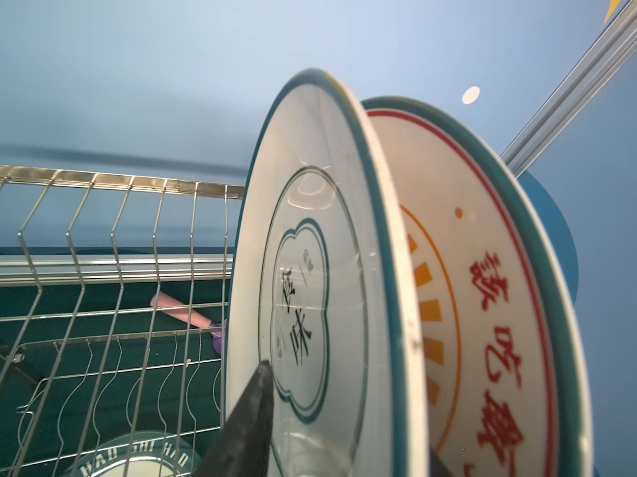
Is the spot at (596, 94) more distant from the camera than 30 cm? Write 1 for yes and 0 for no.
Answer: 1
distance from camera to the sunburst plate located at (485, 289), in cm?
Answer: 8.0
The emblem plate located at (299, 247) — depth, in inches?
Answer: 5.6
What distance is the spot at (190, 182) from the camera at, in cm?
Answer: 21.2
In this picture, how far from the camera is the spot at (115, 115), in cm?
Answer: 29.2
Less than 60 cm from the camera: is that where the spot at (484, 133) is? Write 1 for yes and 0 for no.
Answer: 1
